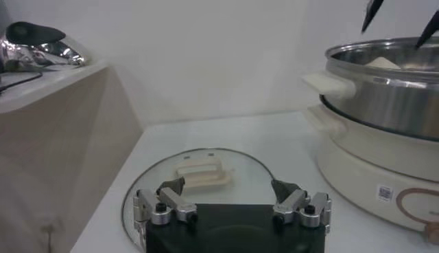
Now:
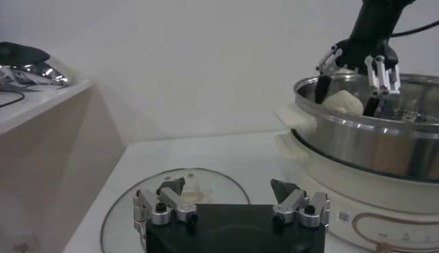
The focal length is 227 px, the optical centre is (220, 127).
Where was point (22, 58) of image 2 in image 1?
[38, 37]
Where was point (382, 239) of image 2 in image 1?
[433, 218]
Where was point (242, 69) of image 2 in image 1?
[262, 44]
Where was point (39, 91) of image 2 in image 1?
[56, 70]
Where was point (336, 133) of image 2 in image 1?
[378, 95]
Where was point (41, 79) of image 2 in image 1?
[58, 59]
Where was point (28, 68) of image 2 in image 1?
[46, 48]
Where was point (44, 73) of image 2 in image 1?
[62, 53]
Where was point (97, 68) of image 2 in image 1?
[113, 48]
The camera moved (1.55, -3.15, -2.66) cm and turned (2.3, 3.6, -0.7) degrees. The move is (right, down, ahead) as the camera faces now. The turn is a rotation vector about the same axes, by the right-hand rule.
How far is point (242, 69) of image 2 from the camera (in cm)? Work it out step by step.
In image 1: (262, 44)
Lens distortion: small
Without the rotation = (262, 44) rotated by (-2.3, -3.6, 0.7) degrees = (248, 55)
Parallax in y = 55 - 69 = -14 px
Pixels from centre = 55 - 127 = -72 px
Depth = (focal length * move down - pixels from centre * move ahead) / parallax = (227 * (-3.15) - (-72) * (-2.66)) / (-14) = (-715.05 - 191.52) / (-14) = -906.57 / (-14) = 64.8 cm
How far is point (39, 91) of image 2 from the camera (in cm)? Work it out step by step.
In image 1: (56, 70)
Lens distortion: small
Without the rotation = (56, 70) rotated by (-2.3, -3.6, 0.7) degrees = (36, 75)
Parallax in y = 75 - 91 = -16 px
Pixels from centre = 75 - 127 = -52 px
Depth = (focal length * move down - pixels from centre * move ahead) / parallax = (227 * (-3.15) - (-52) * (-2.66)) / (-16) = (-715.05 - 138.32) / (-16) = -853.37 / (-16) = 53.3 cm
